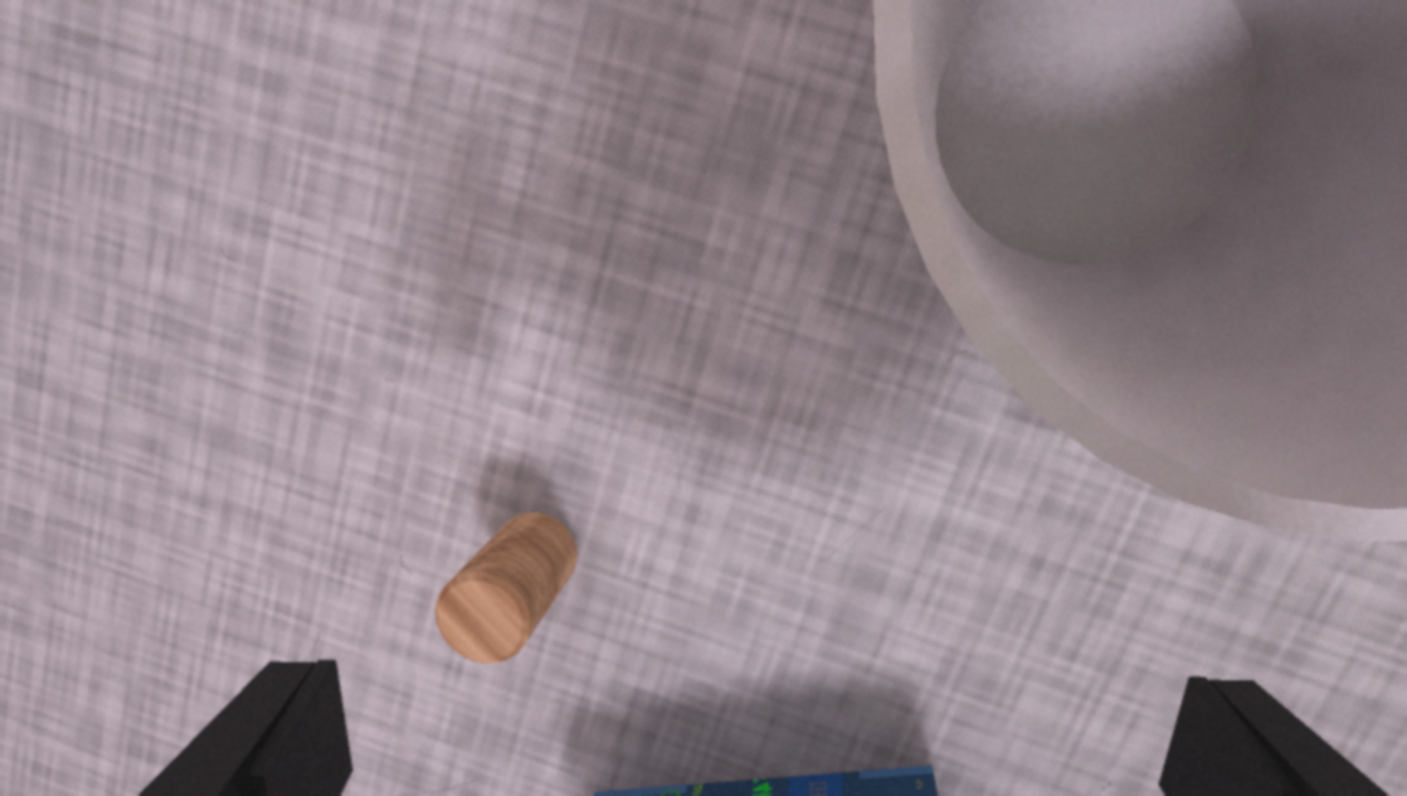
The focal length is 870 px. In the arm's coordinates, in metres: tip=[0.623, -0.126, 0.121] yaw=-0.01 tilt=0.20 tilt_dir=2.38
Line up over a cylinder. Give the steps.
Cylinder: pixel (506, 587)
Going straight down, the gripper lands at: (789, 500)
Error right in the image: about -0.052 m
Error up in the image: about -0.010 m
Image right, in the arm's axes = (cos(yaw), sin(yaw)) = (cos(-0.01), sin(-0.01)) = (1.000, -0.010)
Image up, in the arm's axes = (-sin(yaw), cos(yaw)) = (0.010, 1.000)
Move = error right * image right + error up * image up = -0.052 * (1.000, -0.010) + (-0.010) * (0.010, 1.000) = (-0.052, -0.009) m
Target = tip + move = (0.623, -0.126) + (-0.052, -0.009) = (0.571, -0.135) m
Length of the move = sqrt((-0.052)^2 + (-0.009)^2) = 0.053 m
Lined up before moving (within 0.02 m)? 0.053 >= 0.02, so no
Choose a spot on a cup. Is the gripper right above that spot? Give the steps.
Cup: pixel (1175, 232)
Going straight down, the gripper lands at: (789, 500)
Error right in the image: about 0.069 m
Error up in the image: about 0.061 m
Image right, in the arm's axes = (cos(yaw), sin(yaw)) = (cos(-0.01), sin(-0.01)) = (1.000, -0.010)
Image up, in the arm's axes = (-sin(yaw), cos(yaw)) = (0.010, 1.000)
Move = error right * image right + error up * image up = 0.069 * (1.000, -0.010) + 0.061 * (0.010, 1.000) = (0.070, 0.060) m
Target = tip + move = (0.623, -0.126) + (0.070, 0.060) = (0.693, -0.066) m
Length of the move = sqrt(0.070^2 + 0.060^2) = 0.092 m
Lined up (within 0.02 m)? 0.092 >= 0.02, so no
